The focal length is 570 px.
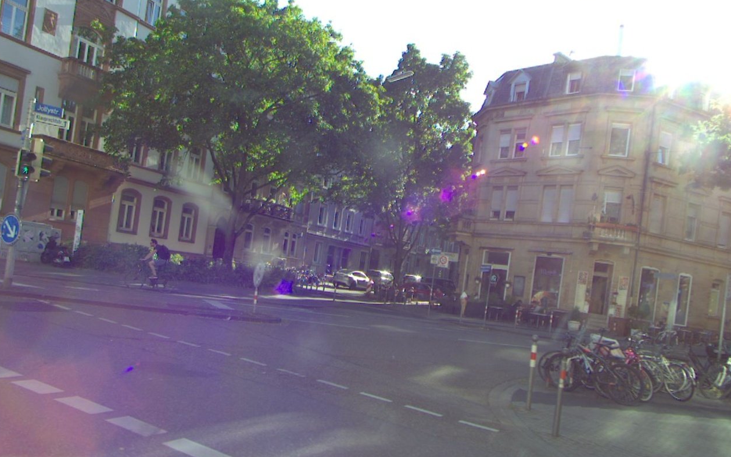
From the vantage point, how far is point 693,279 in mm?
33511

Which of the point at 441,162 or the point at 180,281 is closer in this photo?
the point at 180,281

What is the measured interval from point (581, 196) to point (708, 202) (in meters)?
7.89

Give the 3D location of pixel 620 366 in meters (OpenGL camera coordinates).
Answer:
(4.36, -2.29, -10.03)

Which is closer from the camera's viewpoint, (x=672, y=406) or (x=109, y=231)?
(x=672, y=406)

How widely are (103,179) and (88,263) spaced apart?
28.1ft

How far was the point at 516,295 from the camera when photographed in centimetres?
3371

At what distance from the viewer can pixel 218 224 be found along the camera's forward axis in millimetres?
40004

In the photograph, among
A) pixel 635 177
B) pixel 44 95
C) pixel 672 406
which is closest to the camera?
pixel 672 406

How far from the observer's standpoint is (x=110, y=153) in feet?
82.3

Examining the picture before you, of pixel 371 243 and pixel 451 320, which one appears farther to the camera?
pixel 371 243

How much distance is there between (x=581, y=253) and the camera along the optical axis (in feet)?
104

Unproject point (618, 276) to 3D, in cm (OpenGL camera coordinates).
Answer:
(1337, -249, -3130)

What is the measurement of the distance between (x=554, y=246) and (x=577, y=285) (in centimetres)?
252

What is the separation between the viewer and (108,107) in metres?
26.8

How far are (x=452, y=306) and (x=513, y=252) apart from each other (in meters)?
5.56

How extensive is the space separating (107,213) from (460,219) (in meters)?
21.2

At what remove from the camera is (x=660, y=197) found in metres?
32.5

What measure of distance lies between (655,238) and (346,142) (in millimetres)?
18215

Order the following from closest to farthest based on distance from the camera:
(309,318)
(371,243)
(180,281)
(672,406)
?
1. (672,406)
2. (309,318)
3. (180,281)
4. (371,243)

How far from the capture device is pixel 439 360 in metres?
12.7

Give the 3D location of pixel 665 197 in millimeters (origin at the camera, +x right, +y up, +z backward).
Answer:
(16301, 1569, -32616)

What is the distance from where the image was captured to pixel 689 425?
8.64m
